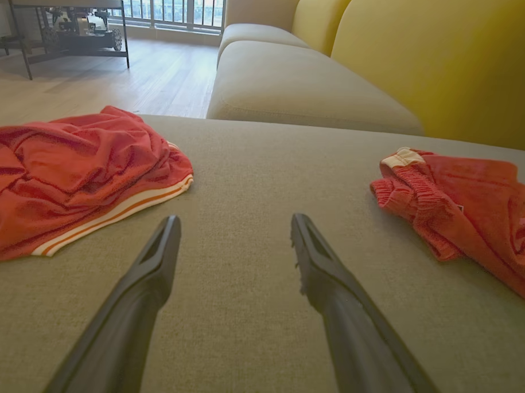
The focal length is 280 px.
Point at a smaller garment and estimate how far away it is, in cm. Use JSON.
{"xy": [474, 210], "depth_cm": 22.0}
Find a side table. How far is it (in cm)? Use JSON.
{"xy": [61, 3], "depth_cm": 151.4}
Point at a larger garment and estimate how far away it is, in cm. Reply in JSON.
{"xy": [56, 175], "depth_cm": 24.0}
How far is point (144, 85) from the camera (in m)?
1.747
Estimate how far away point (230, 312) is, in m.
0.191
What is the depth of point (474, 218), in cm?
21.8
